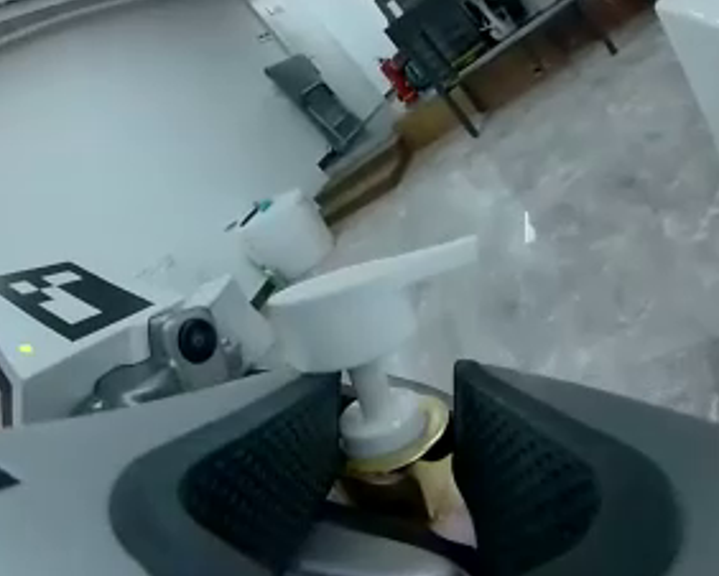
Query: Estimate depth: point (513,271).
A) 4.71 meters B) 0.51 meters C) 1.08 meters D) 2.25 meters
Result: C
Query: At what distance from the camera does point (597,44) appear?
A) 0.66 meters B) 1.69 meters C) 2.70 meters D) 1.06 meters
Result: B
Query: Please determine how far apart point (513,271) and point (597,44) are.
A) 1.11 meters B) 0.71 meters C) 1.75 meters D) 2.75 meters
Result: C
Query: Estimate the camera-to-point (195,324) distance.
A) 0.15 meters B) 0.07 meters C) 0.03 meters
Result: A
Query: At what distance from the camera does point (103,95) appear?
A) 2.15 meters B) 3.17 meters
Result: A
